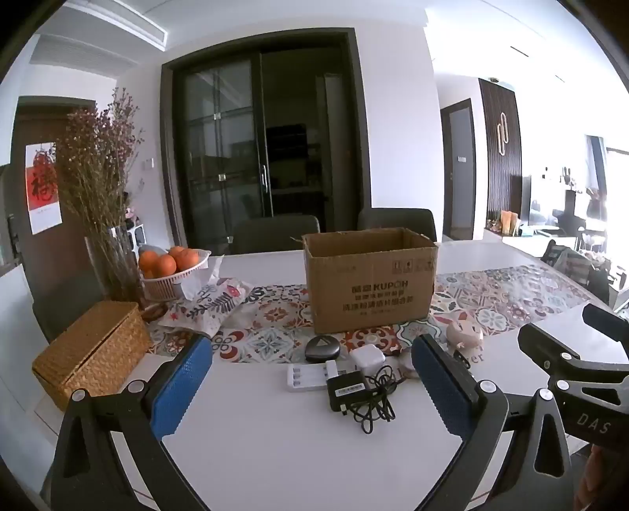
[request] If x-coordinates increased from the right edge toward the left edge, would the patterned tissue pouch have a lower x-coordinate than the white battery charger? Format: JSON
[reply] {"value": "no"}
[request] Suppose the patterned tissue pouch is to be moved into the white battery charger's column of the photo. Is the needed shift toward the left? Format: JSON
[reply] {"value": "no"}
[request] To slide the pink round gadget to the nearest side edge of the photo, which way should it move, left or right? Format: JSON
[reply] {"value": "right"}
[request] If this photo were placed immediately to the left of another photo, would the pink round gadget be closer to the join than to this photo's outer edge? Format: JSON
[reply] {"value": "yes"}
